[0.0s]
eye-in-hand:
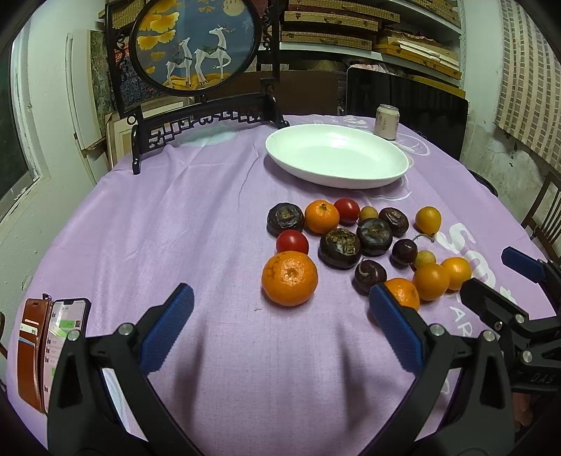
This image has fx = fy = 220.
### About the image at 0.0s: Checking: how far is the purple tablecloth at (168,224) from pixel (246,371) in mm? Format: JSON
{"result_mm": 196}

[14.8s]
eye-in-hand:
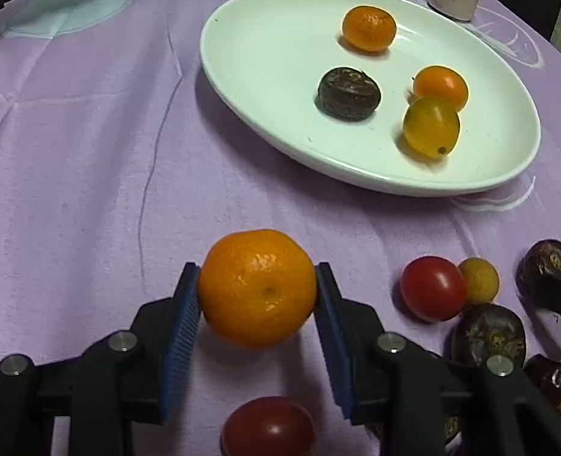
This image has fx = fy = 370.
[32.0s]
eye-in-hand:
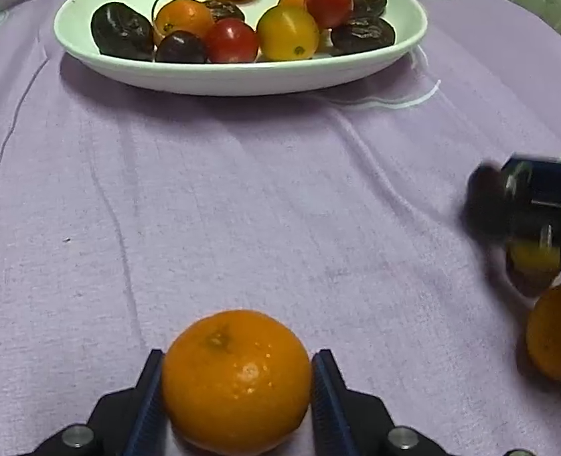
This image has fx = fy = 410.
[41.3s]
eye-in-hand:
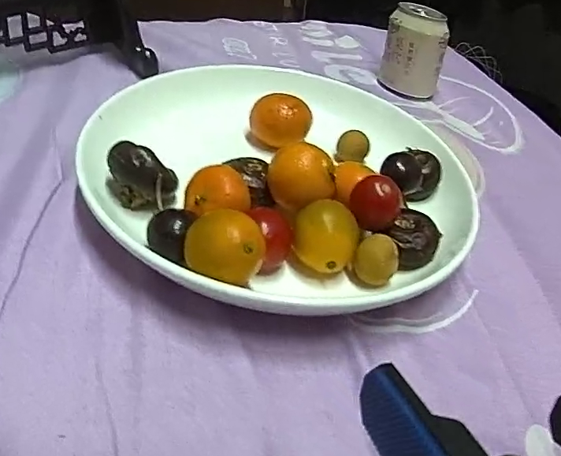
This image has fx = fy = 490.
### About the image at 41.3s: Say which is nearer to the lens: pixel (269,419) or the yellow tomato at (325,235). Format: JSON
{"result": "pixel (269,419)"}

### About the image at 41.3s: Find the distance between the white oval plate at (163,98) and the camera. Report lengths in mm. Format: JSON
{"result_mm": 350}

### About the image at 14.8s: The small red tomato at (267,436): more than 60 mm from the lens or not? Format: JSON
{"result": true}

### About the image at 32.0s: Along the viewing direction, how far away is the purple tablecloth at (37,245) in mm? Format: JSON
{"result_mm": 147}

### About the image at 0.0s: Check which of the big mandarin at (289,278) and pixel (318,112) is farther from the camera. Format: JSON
{"result": "pixel (318,112)"}

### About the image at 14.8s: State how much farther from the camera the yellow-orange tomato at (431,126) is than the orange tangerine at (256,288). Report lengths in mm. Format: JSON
{"result_mm": 90}

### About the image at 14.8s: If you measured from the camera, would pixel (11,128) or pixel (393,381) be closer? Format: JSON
{"result": "pixel (393,381)"}

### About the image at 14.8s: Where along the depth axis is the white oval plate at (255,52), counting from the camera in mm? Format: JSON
{"result_mm": 254}

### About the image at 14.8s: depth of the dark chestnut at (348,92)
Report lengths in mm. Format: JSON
{"result_mm": 213}

